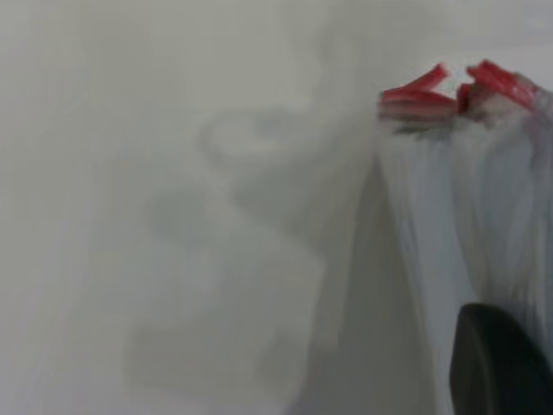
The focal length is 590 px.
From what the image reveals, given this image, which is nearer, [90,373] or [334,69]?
[90,373]

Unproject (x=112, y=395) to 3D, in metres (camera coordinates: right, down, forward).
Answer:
(-0.074, 0.085, 0.268)

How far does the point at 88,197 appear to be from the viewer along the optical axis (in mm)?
328

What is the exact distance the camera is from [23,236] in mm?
313

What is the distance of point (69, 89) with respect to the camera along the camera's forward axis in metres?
0.37

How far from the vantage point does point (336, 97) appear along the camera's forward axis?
37.6cm

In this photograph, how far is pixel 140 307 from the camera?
0.962 feet

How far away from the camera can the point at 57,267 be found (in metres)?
0.30

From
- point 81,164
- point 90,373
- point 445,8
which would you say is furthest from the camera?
point 445,8

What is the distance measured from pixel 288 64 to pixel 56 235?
7.16 inches

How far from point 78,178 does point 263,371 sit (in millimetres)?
153

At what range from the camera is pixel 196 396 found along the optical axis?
27.0cm

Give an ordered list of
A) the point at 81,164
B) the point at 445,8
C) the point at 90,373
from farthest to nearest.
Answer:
the point at 445,8
the point at 81,164
the point at 90,373

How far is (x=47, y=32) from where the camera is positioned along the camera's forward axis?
0.40 metres

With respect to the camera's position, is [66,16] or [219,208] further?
[66,16]

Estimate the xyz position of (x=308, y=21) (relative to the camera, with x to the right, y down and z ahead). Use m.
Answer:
(0.022, -0.130, 0.415)

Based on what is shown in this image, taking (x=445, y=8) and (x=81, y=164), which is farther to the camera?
(x=445, y=8)

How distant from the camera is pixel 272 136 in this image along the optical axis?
1.172 ft

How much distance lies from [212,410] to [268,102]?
0.19 metres

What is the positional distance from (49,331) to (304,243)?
0.13 metres

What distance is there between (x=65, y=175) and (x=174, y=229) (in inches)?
2.83

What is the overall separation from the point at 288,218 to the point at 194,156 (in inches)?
2.69

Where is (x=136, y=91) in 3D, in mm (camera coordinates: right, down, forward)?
(-87, -73, 372)
